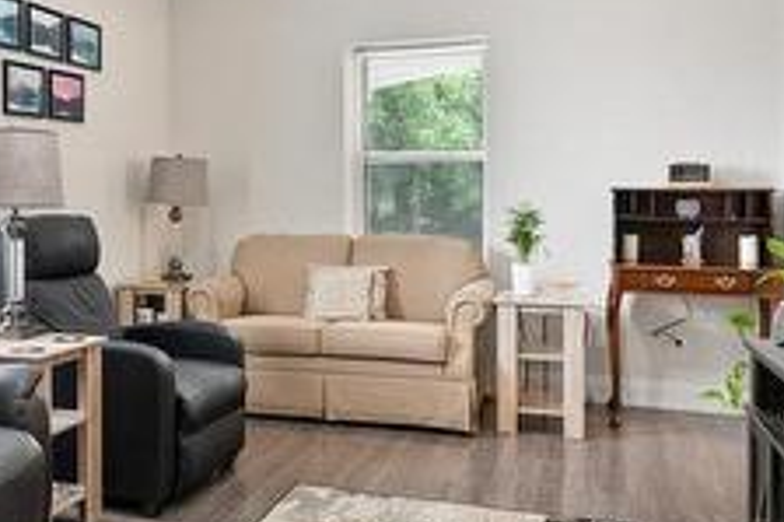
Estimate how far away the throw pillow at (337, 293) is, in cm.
444.5
